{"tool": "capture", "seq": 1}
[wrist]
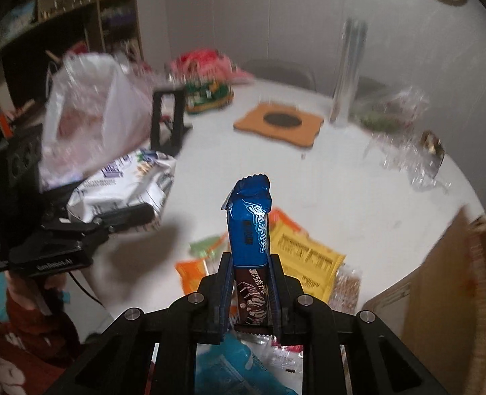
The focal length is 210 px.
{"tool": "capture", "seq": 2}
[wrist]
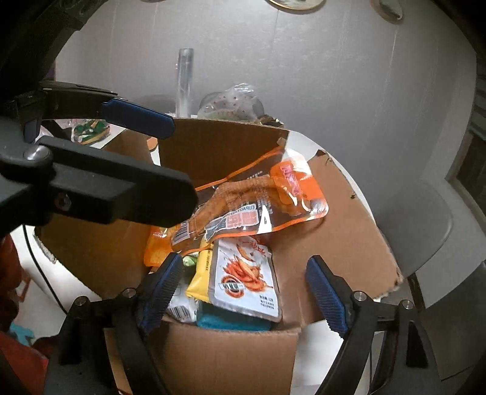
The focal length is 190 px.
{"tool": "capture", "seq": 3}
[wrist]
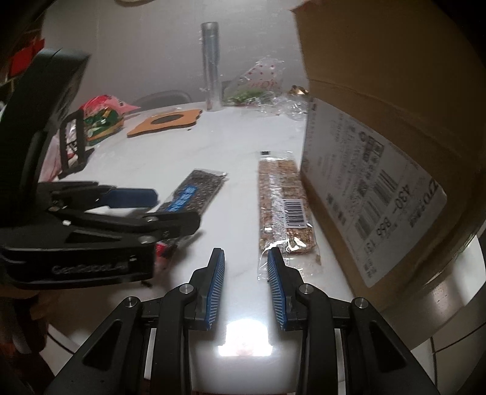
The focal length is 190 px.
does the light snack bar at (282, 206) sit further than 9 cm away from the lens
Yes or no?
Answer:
yes
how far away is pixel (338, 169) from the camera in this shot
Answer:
11.1 cm
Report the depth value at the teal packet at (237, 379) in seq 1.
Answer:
12.2 cm
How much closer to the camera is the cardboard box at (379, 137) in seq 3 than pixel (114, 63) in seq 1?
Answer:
21.8 cm
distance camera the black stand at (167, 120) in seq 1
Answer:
40.0 cm
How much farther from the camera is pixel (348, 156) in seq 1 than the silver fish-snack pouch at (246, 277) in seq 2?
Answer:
25.3 cm
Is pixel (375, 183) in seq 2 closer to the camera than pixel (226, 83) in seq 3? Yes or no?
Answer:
no
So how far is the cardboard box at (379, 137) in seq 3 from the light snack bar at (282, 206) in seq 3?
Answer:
10.3 cm
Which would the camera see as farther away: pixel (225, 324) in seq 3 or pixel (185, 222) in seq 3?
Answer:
pixel (185, 222) in seq 3
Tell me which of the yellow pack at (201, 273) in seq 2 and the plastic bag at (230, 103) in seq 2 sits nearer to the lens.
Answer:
the yellow pack
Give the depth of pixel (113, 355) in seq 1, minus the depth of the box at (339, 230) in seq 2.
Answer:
-7.6 cm
